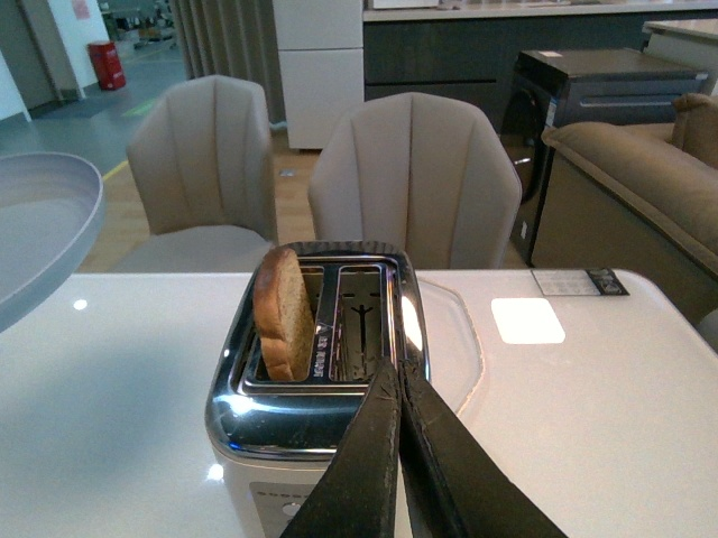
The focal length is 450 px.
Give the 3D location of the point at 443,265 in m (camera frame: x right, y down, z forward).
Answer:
(0.223, -0.024, 1.183)

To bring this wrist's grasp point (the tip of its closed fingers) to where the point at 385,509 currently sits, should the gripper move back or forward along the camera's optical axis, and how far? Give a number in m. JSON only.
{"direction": "back", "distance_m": 0.041}

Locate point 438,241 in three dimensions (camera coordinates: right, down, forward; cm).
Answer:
(20.4, -8.5, 115.9)

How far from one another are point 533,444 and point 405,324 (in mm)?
245

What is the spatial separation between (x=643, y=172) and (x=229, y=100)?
1196mm

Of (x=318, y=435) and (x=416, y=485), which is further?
(x=318, y=435)

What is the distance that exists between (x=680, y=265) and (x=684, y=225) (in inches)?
3.95

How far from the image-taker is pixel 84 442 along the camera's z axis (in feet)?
1.605

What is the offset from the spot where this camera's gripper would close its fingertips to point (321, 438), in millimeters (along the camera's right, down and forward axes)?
(-30, 75, 163)

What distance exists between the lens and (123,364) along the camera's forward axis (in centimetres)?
58.4

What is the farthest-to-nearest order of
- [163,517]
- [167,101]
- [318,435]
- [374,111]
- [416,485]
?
[167,101] → [374,111] → [163,517] → [318,435] → [416,485]

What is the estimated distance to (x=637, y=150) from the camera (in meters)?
1.277

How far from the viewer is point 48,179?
14.41 inches

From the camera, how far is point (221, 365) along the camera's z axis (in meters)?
0.317

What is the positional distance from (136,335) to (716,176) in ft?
4.301

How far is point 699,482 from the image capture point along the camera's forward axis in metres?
0.442

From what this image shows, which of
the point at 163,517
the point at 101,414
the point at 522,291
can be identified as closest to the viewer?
the point at 163,517

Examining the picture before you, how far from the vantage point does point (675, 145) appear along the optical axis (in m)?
1.472

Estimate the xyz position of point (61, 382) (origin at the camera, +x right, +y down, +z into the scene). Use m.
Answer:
(-0.378, 0.138, 0.561)

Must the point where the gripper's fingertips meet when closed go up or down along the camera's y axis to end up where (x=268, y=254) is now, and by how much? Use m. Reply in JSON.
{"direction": "up", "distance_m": 0.038}

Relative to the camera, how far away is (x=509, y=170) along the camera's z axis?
40.16 inches

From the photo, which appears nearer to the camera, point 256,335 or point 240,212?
point 256,335

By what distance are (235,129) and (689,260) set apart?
1264 millimetres

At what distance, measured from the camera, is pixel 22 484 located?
45.0 cm

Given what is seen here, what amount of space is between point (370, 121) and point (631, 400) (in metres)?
0.803

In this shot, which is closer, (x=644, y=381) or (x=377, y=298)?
(x=377, y=298)

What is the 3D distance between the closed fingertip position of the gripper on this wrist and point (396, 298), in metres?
0.279
